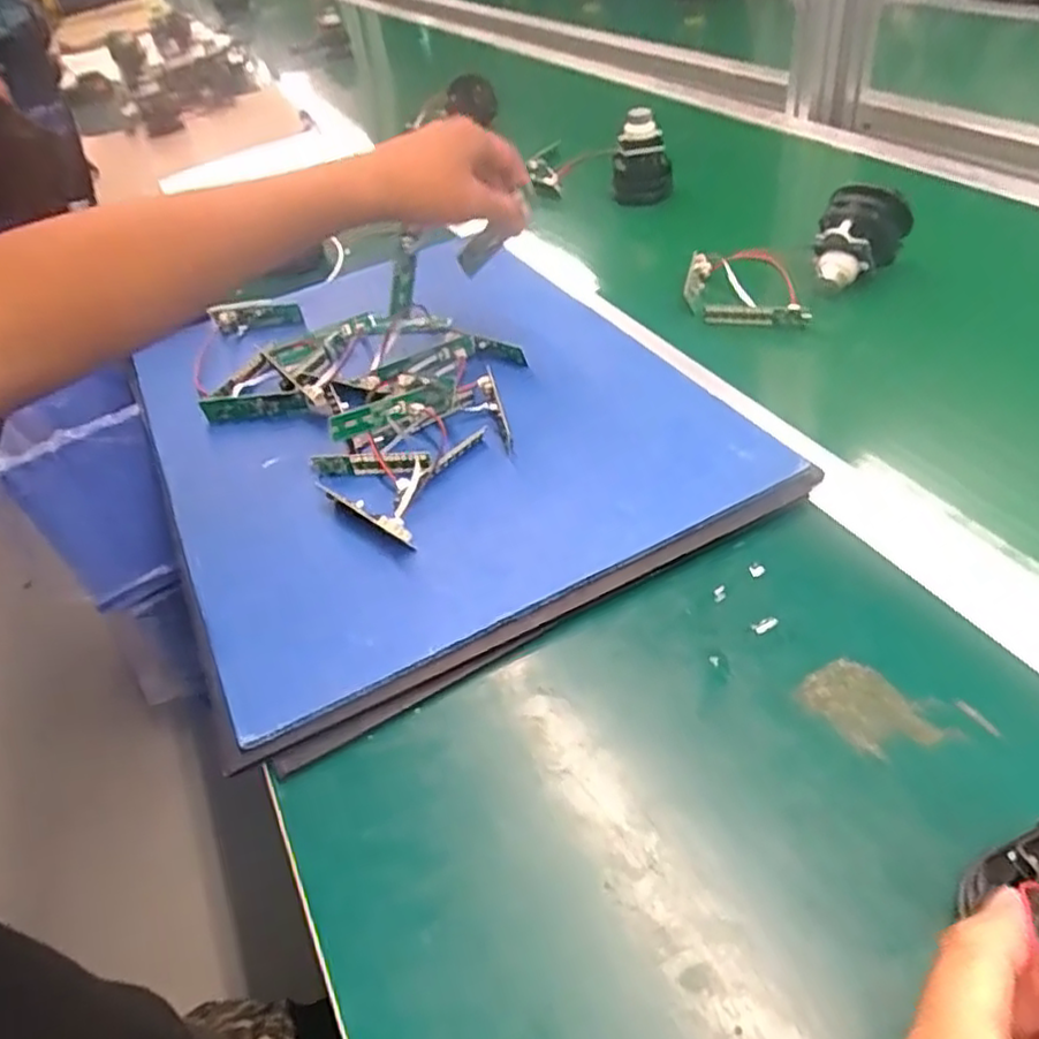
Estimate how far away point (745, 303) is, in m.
0.611
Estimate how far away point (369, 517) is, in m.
0.468
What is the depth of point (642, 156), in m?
0.750
